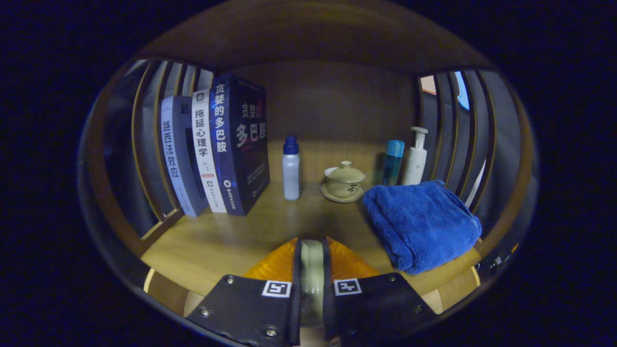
Comparing the blue towel at (x=421, y=223) and the lidded cup at (x=343, y=180), the more distant object is the lidded cup.
Comparing the bare countertop at (x=232, y=236) and the spot at pixel (x=273, y=109), the more distant object is the spot at pixel (x=273, y=109).
Comparing the spot at pixel (x=363, y=246) and the spot at pixel (x=253, y=73), the more distant object is the spot at pixel (x=253, y=73).
Comparing the spot at pixel (x=304, y=236) and the spot at pixel (x=354, y=67), the more distant object is the spot at pixel (x=354, y=67).
Comparing the spot at pixel (x=306, y=144) and the spot at pixel (x=382, y=221), the more distant object is the spot at pixel (x=306, y=144).
Going straight from the lidded cup at (x=343, y=180) to the blue towel at (x=421, y=223) covers 157 mm.
